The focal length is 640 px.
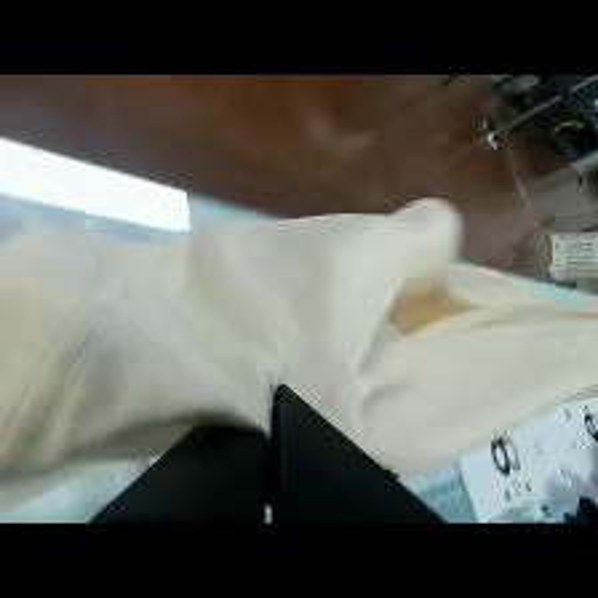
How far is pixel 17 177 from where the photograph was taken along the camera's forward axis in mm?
537
